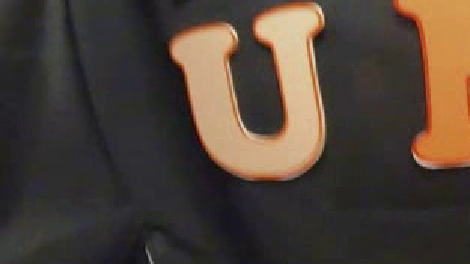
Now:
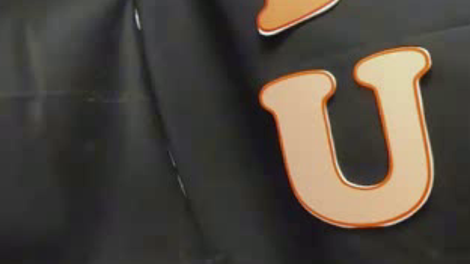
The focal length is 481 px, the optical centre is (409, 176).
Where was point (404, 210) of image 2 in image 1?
[299, 164]
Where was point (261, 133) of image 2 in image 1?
[173, 85]
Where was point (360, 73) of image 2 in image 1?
[259, 29]
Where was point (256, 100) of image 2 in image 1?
[167, 53]
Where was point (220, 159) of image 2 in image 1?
[137, 111]
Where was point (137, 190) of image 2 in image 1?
[59, 144]
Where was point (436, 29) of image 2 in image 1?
out of view
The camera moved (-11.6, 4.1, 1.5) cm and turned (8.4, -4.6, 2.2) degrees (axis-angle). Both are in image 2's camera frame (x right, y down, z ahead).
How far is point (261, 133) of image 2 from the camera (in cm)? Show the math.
Match in image 1: (173, 85)
Lens distortion: too large to triangulate
Depth by eye ≈ 93.5 cm
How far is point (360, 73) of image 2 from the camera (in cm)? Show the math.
Match in image 1: (259, 29)
Lens distortion: too large to triangulate
Depth by eye ≈ 79.6 cm
